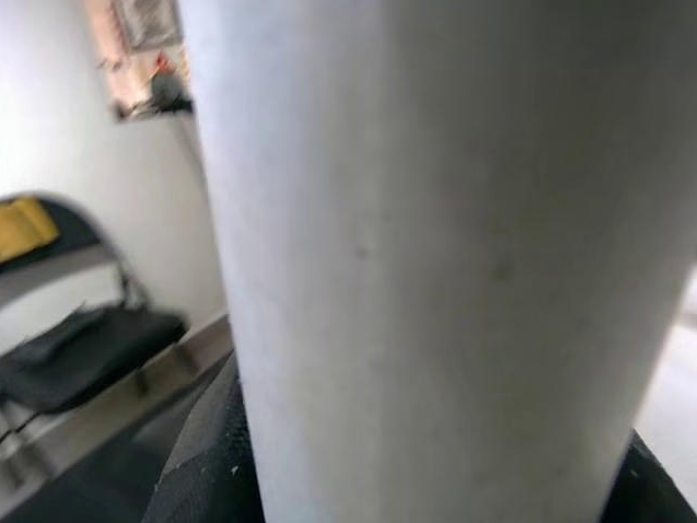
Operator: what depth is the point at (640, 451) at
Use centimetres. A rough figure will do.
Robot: 6 centimetres
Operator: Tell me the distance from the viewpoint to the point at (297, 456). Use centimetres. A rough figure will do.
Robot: 6 centimetres
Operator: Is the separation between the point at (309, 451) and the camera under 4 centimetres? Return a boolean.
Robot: false
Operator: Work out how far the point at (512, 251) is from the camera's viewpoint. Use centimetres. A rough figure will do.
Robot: 5 centimetres
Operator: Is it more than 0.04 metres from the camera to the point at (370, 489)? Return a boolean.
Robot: true
